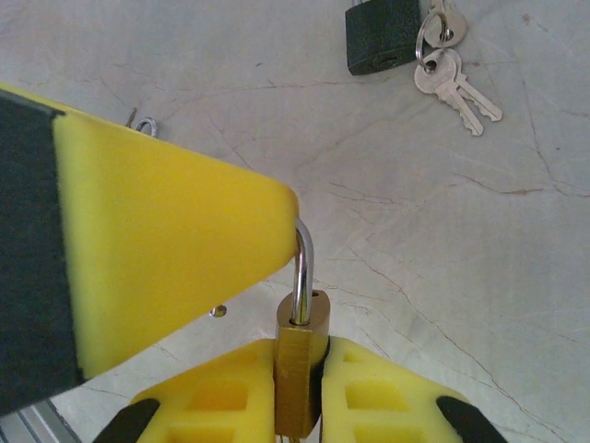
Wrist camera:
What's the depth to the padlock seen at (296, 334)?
approximately 7.4 cm
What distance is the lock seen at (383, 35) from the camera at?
approximately 14.9 cm
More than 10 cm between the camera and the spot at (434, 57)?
yes
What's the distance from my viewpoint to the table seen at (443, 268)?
approximately 14.0 cm
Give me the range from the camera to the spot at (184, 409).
approximately 6.1 cm
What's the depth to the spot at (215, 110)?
approximately 21.1 cm
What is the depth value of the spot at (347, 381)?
approximately 7.0 cm
